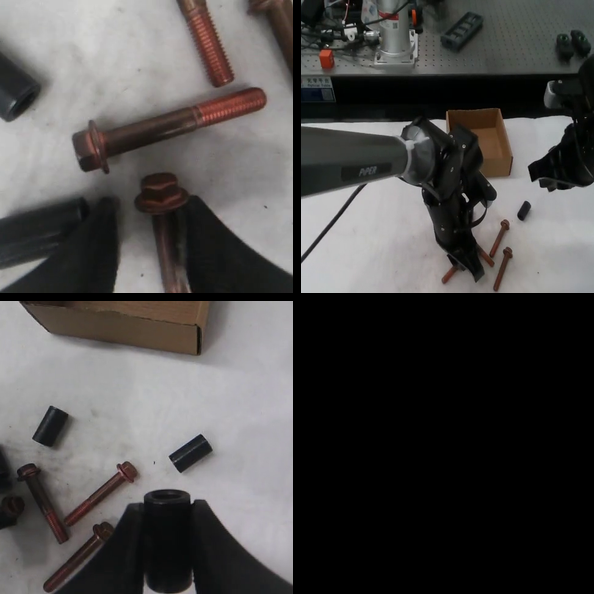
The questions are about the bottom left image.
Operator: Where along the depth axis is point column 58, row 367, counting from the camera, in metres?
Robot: 0.274 metres
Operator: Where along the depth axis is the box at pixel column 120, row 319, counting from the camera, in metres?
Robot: 0.228 metres
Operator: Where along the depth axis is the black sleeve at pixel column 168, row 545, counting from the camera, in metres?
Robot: 0.107 metres
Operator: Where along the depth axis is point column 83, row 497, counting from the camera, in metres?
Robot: 0.255 metres
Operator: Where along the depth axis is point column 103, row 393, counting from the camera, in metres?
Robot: 0.264 metres
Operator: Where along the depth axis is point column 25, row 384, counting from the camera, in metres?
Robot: 0.277 metres
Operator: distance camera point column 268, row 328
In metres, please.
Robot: 0.249 metres
